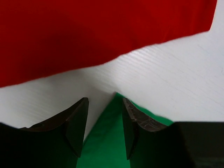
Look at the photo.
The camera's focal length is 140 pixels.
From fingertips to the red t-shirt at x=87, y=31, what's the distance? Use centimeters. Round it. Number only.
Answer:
8
